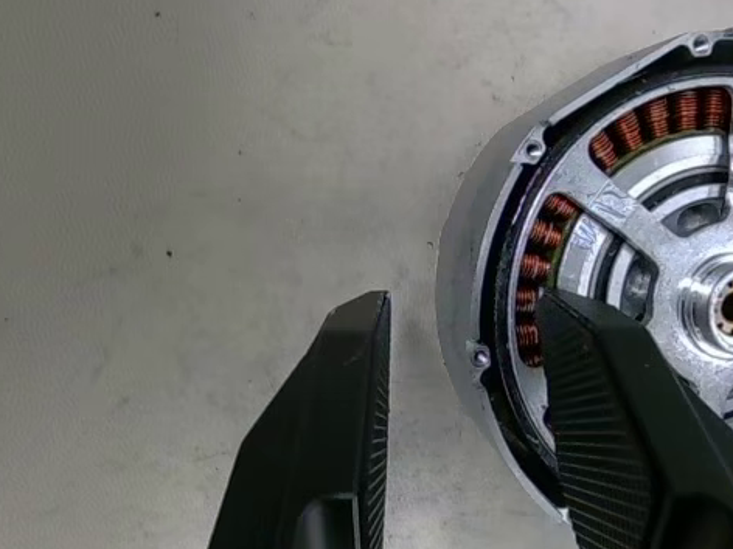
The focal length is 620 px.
[request] Depth estimate for pixel <522, 31>, please. (in mm) Answer in a sentence.
[reply] It's 122mm away.
[request] What's the depth to pixel <309, 286>? (in mm) Tell me briefly.
[reply] 123mm.
[request] How far into the scene is pixel <538, 200>, counting from the camera? (in mm) Tell me briefly.
[reply] Maybe 99mm.
[request] distance camera pixel <297, 72>
(in mm) Tell me briefly.
[reply] 119mm, roughly.
[request] Find the distance between pixel <418, 413> and the camera. (in mm) Answer in a sentence.
[reply] The camera is 129mm from pixel <418, 413>.
[request] Quick one: depth of pixel <104, 537>? (in mm) Answer in a sentence.
[reply] Pixel <104, 537> sits about 126mm away.
